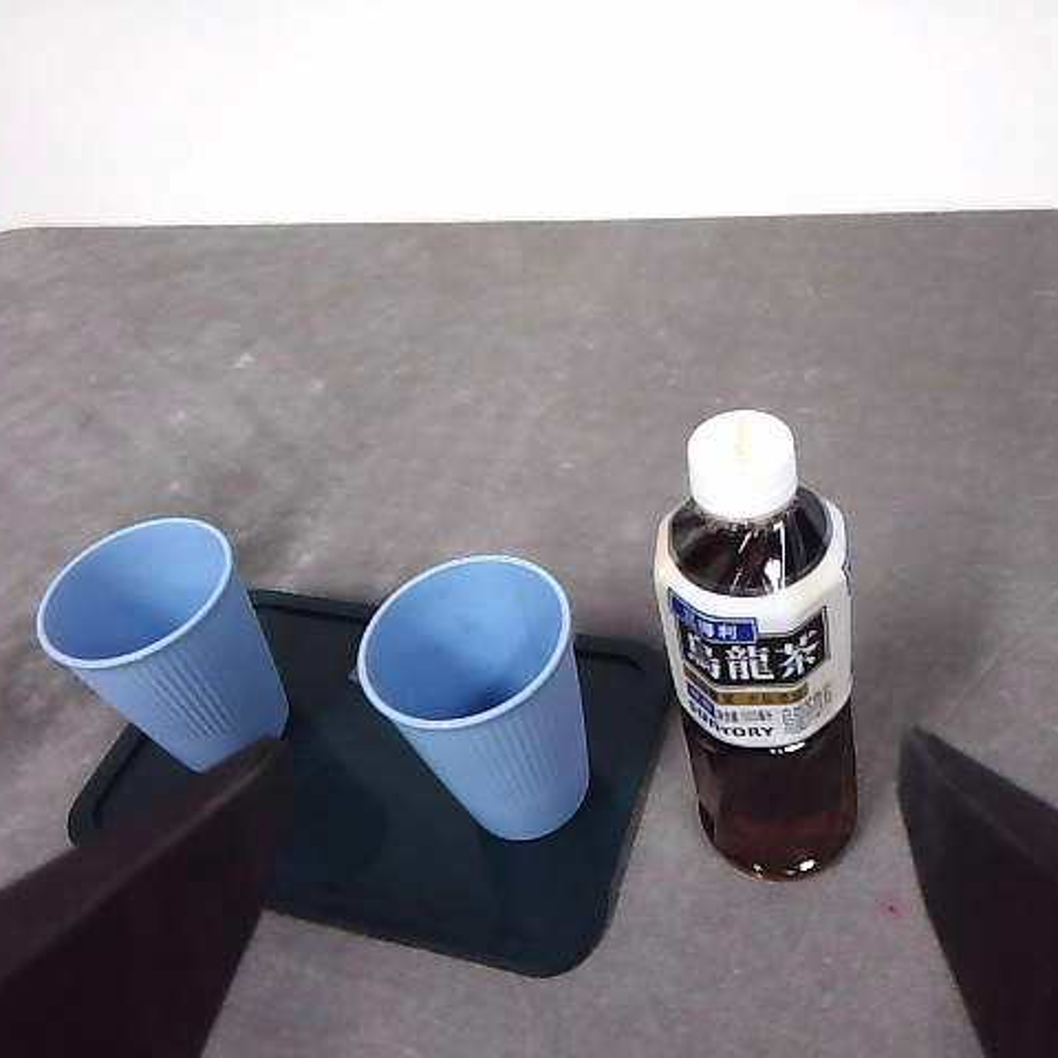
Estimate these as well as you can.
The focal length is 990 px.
<question>teleop here, will the bottle at 754,552 fit between the pads at 3 cm open?</question>
<answer>nope</answer>
<question>Tell me how far into the scene the bottle at 754,552 sits, measured from the camera. Reply in plain English.</question>
<answer>It's roughly 28.6 cm from the lens.</answer>
<question>What distance separates the tray from the camera? Reply in plain English.</question>
<answer>About 43.0 cm from the camera.</answer>
